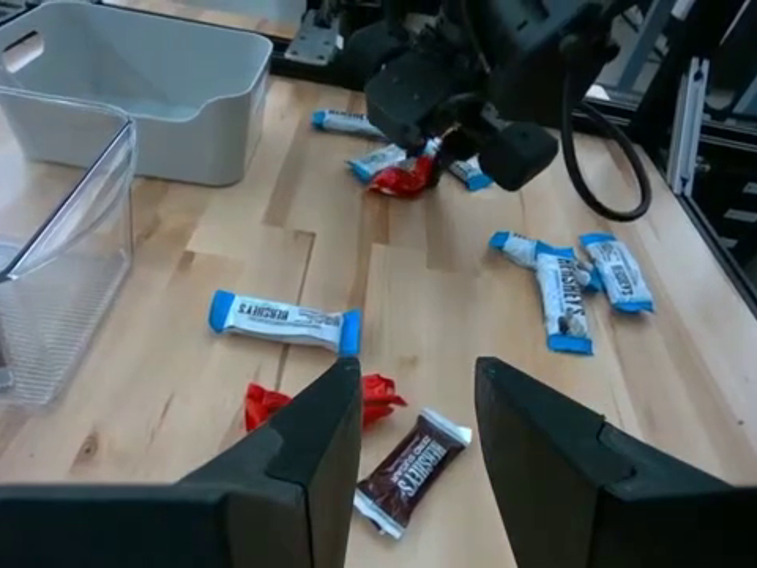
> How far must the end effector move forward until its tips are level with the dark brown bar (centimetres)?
11.6 centimetres
